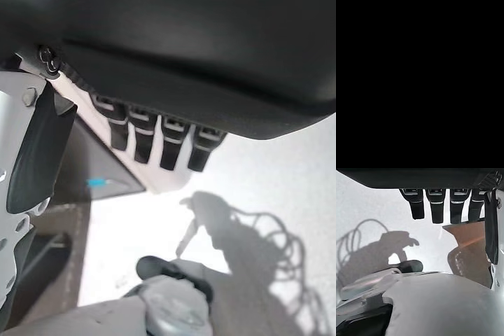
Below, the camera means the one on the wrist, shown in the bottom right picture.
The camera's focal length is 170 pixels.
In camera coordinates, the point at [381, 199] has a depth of 61.7 cm.
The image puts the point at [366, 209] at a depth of 60.4 cm.
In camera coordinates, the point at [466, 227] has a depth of 67.5 cm.
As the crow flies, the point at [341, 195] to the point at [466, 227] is 45.8 cm.
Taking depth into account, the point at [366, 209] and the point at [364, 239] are 10.6 cm apart.
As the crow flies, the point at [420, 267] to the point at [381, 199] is 28.0 cm.
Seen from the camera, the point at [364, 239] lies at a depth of 59.6 cm.
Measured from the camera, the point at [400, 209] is 62.8 cm away.
